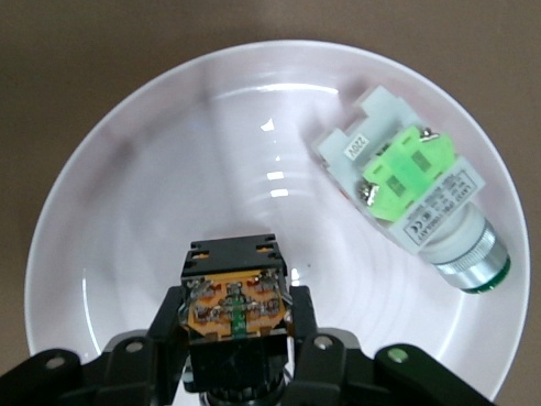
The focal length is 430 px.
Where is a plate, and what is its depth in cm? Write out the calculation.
Position in the image: (201, 156)
Edges: (53, 188), (526, 230)
Span in the image = √((526 − 53)² + (230 − 188)²) = 475 px
Physical span ≈ 17.0 cm
Distance from the camera = focal length × physical span / span in the image = 430 × 17.0 / 475 = 15.4 cm
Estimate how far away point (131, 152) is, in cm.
14.7
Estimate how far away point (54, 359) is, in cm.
10.7
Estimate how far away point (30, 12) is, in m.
0.14
